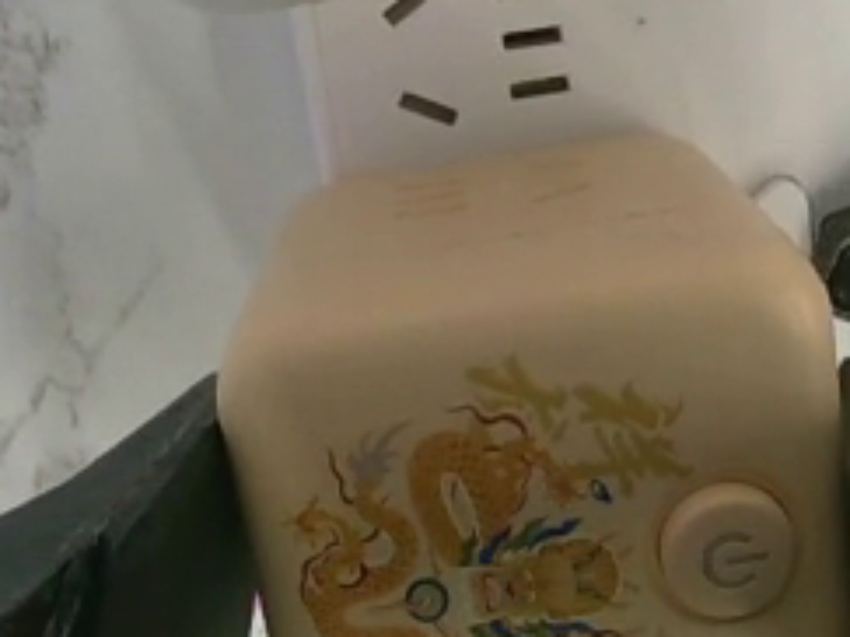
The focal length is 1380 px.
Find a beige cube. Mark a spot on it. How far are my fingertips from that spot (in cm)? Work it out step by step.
Where the fingertips would meet: at (553, 404), depth ~ 14.9 cm
Beige cube: at (529, 386), depth ~ 11.9 cm
Forward = object depth - fingertip depth = 11.9 - 14.9 = -3.0 cm
Right of the fingertips ~ -0.2 cm
Down from the fingertips ~ -0.5 cm
Distance = sqrt(forward**2 + right**2 + down**2) = sqrt((-3.0)**2 + (-0.2)**2 + (-0.5)**2) = 3.0 cm
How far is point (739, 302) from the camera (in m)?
0.119
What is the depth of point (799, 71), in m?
0.176
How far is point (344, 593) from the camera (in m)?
0.121
